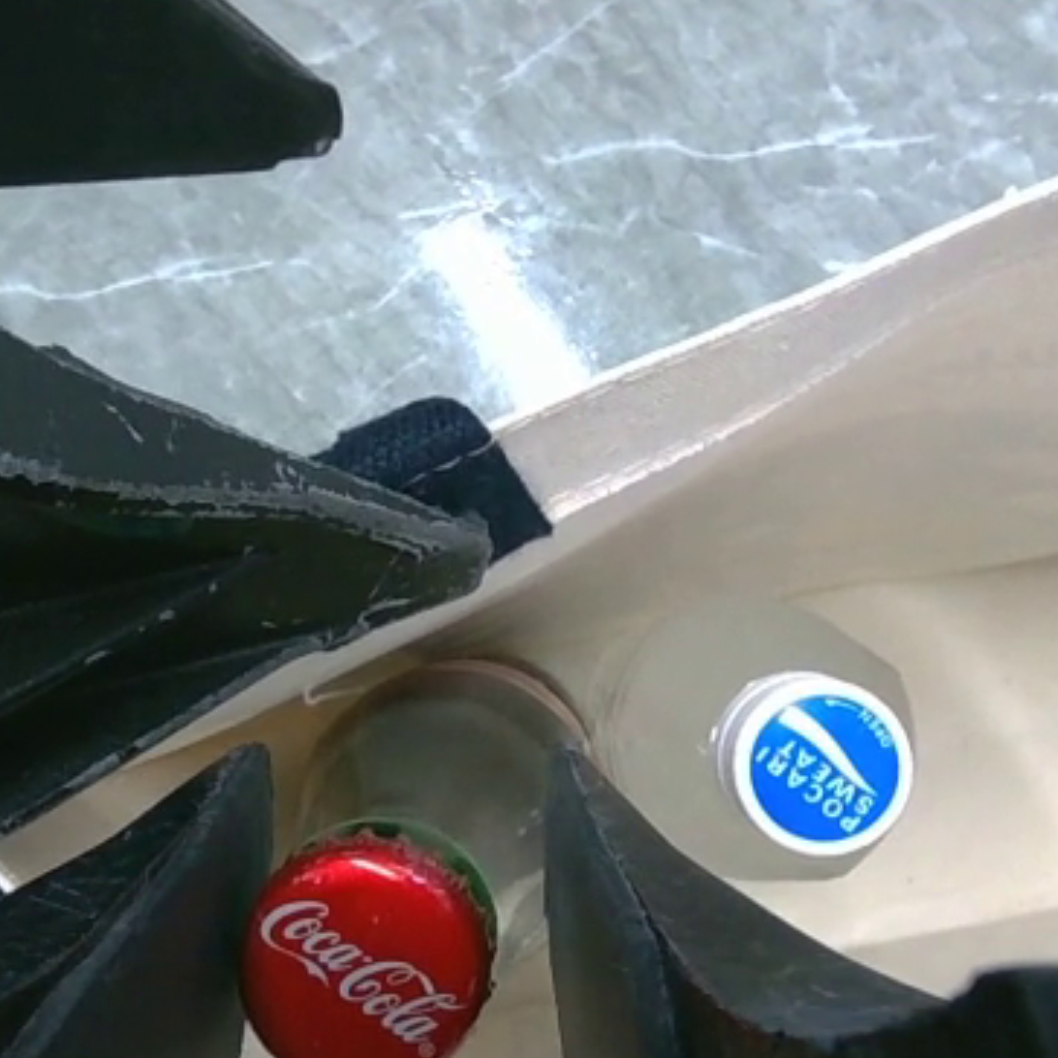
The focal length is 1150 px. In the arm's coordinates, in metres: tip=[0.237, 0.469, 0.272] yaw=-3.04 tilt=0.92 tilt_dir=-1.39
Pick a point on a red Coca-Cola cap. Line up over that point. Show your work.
Red Coca-Cola cap: pixel (367, 969)
Spot straight below the gripper: (402, 771)
Error right in the picture ≈ 0.001 m
Error up in the picture ≈ -0.018 m
Picture right, in the arm's axes = (cos(yaw), sin(yaw)) = (cos(-3.04), sin(-3.04)) = (-0.995, -0.101)
Picture up, in the arm's axes = (-sin(yaw), cos(yaw)) = (0.101, -0.995)
Move = error right × picture right + error up × picture up = 0.001 × (-0.995, -0.101) + (-0.018) × (0.101, -0.995) = (-0.003, 0.018) m
Target = tip + move = (0.237, 0.469) + (-0.003, 0.018) = (0.234, 0.487) m
Distance to move = √((-0.003)² + 0.018²) = 0.018 m
Lined up already (within 0.02 m)? 0.018 < 0.02, so yes
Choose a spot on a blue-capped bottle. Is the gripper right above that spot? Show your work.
Blue-capped bottle: pixel (754, 731)
Spot straight below the gripper: (402, 771)
Error right in the picture ≈ 0.053 m
Error up in the picture ≈ 0.004 m
Picture right, in the arm's axes = (cos(yaw), sin(yaw)) = (cos(-3.04), sin(-3.04)) = (-0.995, -0.101)
Picture up, in the arm's axes = (-sin(yaw), cos(yaw)) = (0.101, -0.995)
Move = error right × picture right + error up × picture up = 0.053 × (-0.995, -0.101) + 0.004 × (0.101, -0.995) = (-0.052, -0.009) m
Target = tip + move = (0.237, 0.469) + (-0.052, -0.009) = (0.185, 0.460) m
Distance to move = √((-0.052)² + (-0.009)²) = 0.053 m
Lined up (within 0.02 m)? 0.053 ≥ 0.02, so no
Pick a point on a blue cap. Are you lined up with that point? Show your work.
Blue cap: pixel (812, 745)
Spot straight below the gripper: (402, 771)
Error right in the picture ≈ 0.061 m
Error up in the picture ≈ 0.002 m
Picture right, in the arm's axes = (cos(yaw), sin(yaw)) = (cos(-3.04), sin(-3.04)) = (-0.995, -0.101)
Picture up, in the arm's axes = (-sin(yaw), cos(yaw)) = (0.101, -0.995)
Move = error right × picture right + error up × picture up = 0.061 × (-0.995, -0.101) + 0.002 × (0.101, -0.995) = (-0.060, -0.008) m
Target = tip + move = (0.237, 0.469) + (-0.060, -0.008) = (0.177, 0.461) m
Distance to move = √((-0.060)² + (-0.008)²) = 0.061 m
Lined up (within 0.02 m)? 0.061 ≥ 0.02, so no
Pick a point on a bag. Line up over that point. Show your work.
Bag: pixel (1039, 449)
Spot straight below the gripper: (402, 771)
Error right in the picture ≈ 0.127 m
Error up in the picture ≈ 0.064 m
Picture right, in the arm's axes = (cos(yaw), sin(yaw)) = (cos(-3.04), sin(-3.04)) = (-0.995, -0.101)
Picture up, in the arm's axes = (-sin(yaw), cos(yaw)) = (0.101, -0.995)
Move = error right × picture right + error up × picture up = 0.127 × (-0.995, -0.101) + 0.064 × (0.101, -0.995) = (-0.120, -0.077) m
Target = tip + move = (0.237, 0.469) + (-0.120, -0.077) = (0.117, 0.392) m
Distance to move = √((-0.120)² + (-0.077)²) = 0.143 m
Lined up already (within 0.02 m)? 0.143 ≥ 0.02, so no
